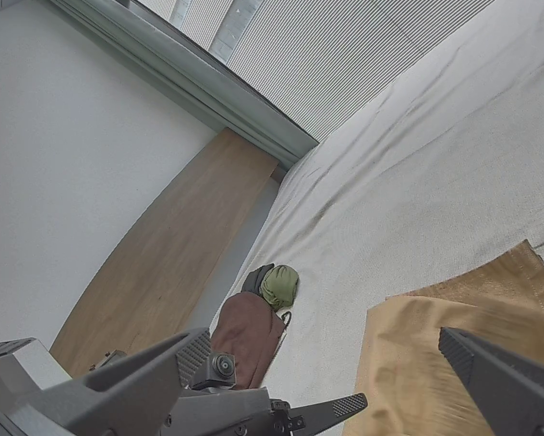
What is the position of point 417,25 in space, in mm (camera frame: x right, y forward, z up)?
(600, 780, 848)

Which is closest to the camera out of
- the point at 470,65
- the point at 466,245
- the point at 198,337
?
the point at 198,337

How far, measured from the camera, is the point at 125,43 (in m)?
1.196

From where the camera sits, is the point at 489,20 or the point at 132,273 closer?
the point at 489,20

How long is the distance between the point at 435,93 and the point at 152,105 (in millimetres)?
1471

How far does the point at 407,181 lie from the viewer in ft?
1.359

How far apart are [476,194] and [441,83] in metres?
0.449

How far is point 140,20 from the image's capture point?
1.113 m

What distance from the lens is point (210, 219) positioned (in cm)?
117.6

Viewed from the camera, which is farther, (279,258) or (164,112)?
(164,112)

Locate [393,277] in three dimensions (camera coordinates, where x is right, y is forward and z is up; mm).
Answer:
(171, 322, -87)

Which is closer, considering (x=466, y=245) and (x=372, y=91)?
(x=466, y=245)

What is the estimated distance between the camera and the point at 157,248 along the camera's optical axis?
1.016 m

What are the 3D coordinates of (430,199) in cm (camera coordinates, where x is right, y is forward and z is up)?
(24.5, 33.5, 2.7)

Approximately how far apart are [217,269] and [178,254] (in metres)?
0.179

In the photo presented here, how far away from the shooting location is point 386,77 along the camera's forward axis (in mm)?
1000

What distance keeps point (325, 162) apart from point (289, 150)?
51.2 cm

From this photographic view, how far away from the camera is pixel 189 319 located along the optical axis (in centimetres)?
94.8

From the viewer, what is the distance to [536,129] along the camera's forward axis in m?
0.199

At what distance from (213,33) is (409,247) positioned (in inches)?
59.59

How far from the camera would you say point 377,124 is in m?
0.731

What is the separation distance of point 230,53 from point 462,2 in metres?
1.198

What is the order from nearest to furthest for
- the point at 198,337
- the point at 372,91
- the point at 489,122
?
1. the point at 198,337
2. the point at 489,122
3. the point at 372,91
